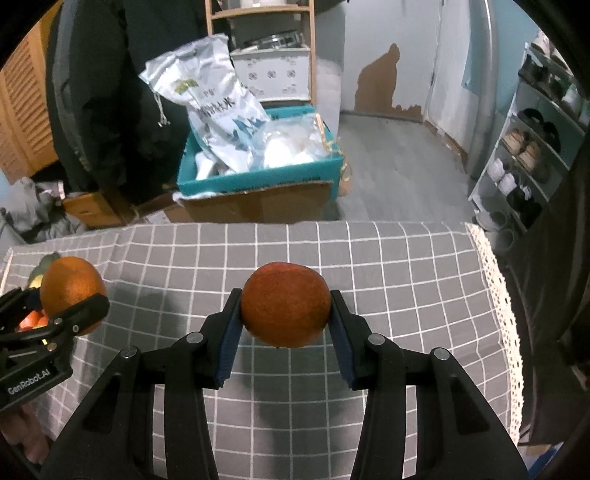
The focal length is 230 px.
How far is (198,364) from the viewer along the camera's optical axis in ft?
0.206

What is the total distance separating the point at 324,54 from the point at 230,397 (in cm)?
109.1

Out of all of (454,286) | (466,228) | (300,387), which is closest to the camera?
(300,387)

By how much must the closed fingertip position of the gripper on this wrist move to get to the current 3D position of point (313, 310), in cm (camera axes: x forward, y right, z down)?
(-3.7, 1.1, -0.6)

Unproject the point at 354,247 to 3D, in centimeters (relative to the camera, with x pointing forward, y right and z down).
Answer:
(28.4, 9.0, 1.1)

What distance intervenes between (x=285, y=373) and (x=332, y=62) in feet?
3.456

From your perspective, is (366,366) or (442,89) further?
(442,89)

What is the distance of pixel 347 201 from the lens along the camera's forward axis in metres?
0.866

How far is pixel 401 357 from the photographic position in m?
0.061

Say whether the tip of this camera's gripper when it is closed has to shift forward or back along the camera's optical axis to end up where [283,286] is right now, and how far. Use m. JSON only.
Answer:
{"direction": "back", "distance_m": 0.033}

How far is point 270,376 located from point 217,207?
0.369 m

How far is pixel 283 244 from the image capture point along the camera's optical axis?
0.954 ft

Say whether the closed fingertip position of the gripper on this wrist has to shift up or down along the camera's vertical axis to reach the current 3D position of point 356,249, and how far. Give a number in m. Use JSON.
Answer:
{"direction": "up", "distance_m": 0.024}

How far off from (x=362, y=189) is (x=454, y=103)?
1.078 metres

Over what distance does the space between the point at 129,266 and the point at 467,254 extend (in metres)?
0.495

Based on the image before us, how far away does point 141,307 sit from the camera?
0.816 feet

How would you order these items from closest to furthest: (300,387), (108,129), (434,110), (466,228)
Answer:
(300,387)
(466,228)
(108,129)
(434,110)

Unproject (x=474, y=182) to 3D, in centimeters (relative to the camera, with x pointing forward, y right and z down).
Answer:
(95.4, 110.0, -32.8)

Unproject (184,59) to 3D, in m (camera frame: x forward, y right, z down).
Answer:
(0.342, -0.219, -0.389)

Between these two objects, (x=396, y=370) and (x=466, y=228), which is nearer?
(x=396, y=370)

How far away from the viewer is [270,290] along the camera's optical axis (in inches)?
3.76

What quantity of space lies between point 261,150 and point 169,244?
282 mm

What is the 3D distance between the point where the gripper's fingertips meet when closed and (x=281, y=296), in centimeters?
3.8

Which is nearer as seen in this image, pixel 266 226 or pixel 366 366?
pixel 366 366

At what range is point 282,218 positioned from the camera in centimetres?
54.5

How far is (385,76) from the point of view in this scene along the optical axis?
3.696 feet

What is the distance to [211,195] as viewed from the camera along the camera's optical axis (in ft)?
1.451
